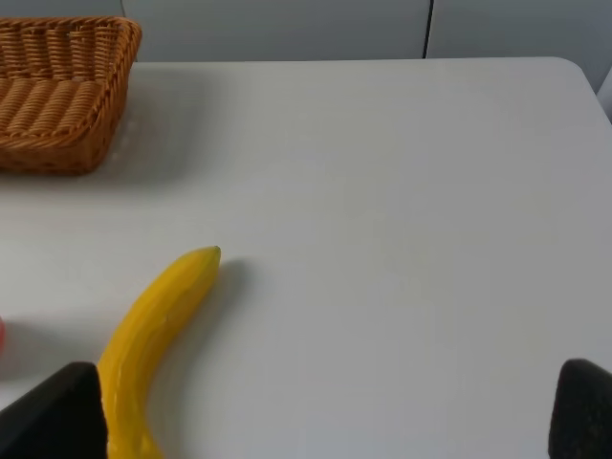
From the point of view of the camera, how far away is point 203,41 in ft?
2.454

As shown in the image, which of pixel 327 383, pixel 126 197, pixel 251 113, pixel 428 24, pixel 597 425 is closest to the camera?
pixel 597 425

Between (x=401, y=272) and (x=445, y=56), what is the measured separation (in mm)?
401

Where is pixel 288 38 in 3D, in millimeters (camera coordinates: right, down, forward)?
(-25, -243, 740)

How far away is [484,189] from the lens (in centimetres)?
51.9

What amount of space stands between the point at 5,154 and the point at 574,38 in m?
0.648

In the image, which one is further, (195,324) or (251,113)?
(251,113)

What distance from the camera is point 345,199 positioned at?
511 millimetres

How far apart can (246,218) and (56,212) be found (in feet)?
0.523

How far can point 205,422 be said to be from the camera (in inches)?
14.83

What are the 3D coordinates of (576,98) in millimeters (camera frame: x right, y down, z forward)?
(279, -137, 612)

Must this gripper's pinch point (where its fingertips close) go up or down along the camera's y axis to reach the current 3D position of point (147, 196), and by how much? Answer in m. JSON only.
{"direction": "up", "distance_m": 0.060}

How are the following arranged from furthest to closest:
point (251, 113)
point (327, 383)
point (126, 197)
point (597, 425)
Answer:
point (251, 113) → point (126, 197) → point (327, 383) → point (597, 425)

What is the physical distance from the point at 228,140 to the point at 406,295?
0.237 meters

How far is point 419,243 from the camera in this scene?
1.565ft

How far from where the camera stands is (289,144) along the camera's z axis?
559mm

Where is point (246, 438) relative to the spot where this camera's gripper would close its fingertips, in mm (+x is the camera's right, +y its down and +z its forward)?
(-42, 101, 250)

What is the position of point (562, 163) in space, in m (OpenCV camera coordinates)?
(0.236, -0.062, 0.544)

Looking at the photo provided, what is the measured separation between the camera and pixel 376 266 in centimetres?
46.1

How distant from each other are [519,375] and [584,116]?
1.042ft

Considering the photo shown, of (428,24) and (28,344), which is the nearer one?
(28,344)

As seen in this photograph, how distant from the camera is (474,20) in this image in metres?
0.712

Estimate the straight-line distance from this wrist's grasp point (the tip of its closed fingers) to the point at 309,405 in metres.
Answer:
0.278

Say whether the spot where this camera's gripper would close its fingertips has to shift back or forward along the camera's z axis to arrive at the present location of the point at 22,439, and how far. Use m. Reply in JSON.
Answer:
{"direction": "back", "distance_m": 0.025}

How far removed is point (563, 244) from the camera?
0.478 meters

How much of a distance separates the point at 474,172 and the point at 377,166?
0.089 m

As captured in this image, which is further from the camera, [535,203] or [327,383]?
[535,203]
